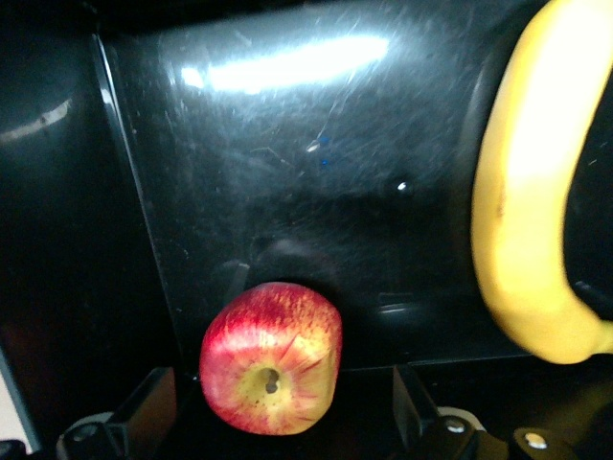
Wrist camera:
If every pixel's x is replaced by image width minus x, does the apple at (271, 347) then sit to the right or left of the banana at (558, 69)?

right

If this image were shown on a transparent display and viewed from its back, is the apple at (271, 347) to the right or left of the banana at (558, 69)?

right

